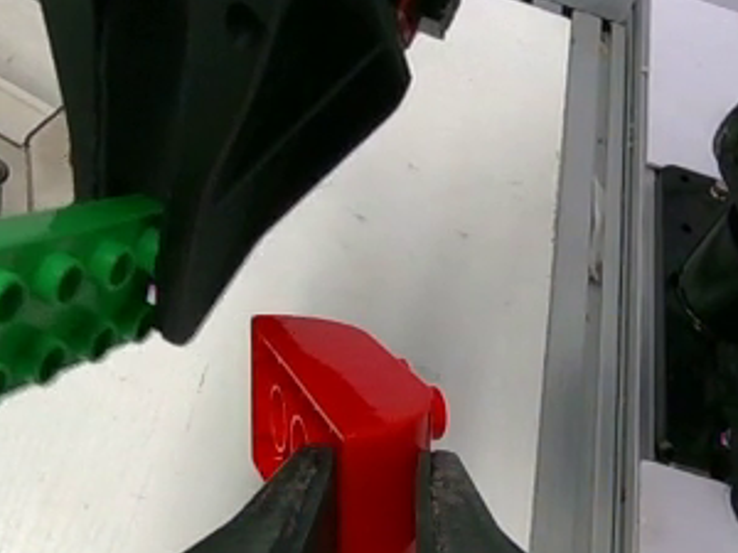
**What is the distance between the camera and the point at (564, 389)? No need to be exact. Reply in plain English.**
Looks like 470mm.

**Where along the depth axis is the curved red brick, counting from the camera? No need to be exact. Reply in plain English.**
Approximately 143mm.

